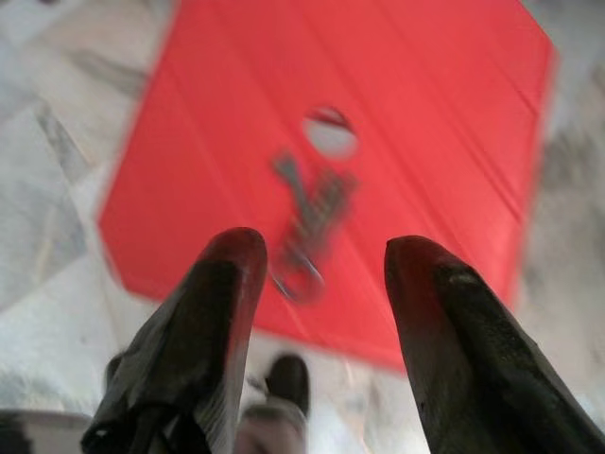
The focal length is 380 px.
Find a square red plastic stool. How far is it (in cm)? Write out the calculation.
Location: (378, 123)
Endpoints: (134, 129), (526, 197)
Size in the image = sqrt((526 - 134)**2 + (197 - 129)**2) = 398 px
True size ~ 24.4 cm
Depth = focal length * true size / size in the image = 380 * 24.4 / 398 = 23.3 cm
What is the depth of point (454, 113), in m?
0.229
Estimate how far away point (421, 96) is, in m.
0.233
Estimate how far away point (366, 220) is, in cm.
22.0
